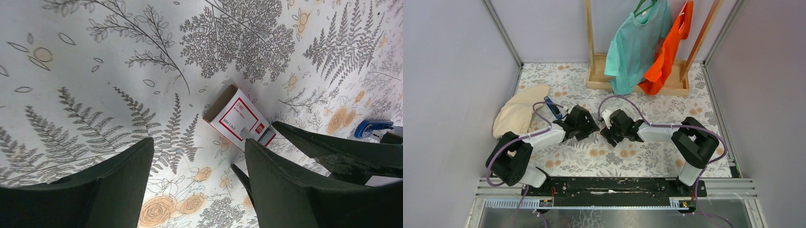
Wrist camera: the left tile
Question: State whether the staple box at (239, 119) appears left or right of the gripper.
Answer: Right, judging by the image.

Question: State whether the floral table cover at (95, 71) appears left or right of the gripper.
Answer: Left, judging by the image.

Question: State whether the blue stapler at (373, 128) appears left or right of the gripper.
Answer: Right, judging by the image.

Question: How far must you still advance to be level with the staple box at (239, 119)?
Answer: 0.037 metres.

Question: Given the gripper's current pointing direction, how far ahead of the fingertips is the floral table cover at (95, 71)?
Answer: 0.016 metres in the pointing direction.

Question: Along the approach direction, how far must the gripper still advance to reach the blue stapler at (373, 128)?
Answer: Around 0.147 metres forward.

